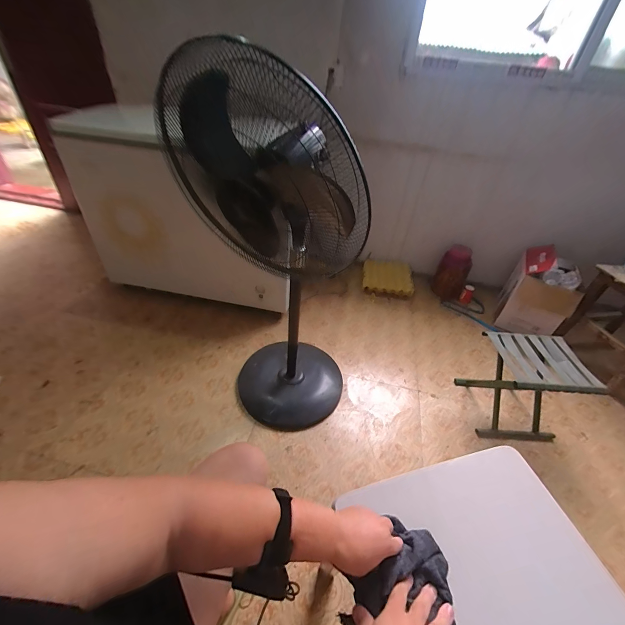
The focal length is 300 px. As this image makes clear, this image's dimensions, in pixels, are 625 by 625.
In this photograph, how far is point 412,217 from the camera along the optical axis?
5.673ft

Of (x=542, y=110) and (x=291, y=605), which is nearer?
(x=291, y=605)

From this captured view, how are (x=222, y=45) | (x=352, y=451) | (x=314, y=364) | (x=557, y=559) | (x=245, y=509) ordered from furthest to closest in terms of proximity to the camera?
(x=314, y=364)
(x=352, y=451)
(x=557, y=559)
(x=222, y=45)
(x=245, y=509)

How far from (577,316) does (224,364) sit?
158.4cm

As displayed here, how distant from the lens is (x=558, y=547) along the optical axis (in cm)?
52.0

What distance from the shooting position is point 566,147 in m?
1.395

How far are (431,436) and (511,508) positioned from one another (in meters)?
0.511

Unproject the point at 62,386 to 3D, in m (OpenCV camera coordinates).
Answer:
(-0.952, 0.283, 1.148)

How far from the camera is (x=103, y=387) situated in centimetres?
115.1

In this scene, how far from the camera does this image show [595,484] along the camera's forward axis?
963 mm

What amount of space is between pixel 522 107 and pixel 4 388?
94.63 inches

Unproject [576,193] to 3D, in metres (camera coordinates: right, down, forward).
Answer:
(1.307, -0.587, 1.491)

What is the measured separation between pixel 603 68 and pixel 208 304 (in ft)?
6.337

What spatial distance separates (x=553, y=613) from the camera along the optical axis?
0.477 meters

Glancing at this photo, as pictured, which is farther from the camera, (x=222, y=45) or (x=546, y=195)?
(x=546, y=195)

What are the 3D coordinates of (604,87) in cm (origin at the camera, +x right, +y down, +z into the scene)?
(117.8, -90.9, 121.6)

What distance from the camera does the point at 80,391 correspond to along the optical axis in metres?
1.136

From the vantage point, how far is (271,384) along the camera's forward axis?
46.40 inches

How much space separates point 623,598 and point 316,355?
99.8cm

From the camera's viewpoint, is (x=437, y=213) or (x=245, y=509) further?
(x=437, y=213)

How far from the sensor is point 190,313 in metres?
1.521

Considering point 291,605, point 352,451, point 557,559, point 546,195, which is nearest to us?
point 557,559

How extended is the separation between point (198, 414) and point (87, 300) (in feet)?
3.178
